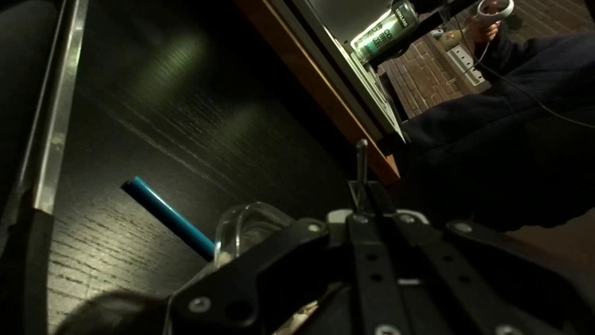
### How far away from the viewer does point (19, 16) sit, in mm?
193

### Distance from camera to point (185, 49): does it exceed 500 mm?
Nope.

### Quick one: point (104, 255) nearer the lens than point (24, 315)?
Nope.

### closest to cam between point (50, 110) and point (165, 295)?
point (50, 110)

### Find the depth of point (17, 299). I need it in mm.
104

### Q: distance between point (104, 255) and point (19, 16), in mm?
146

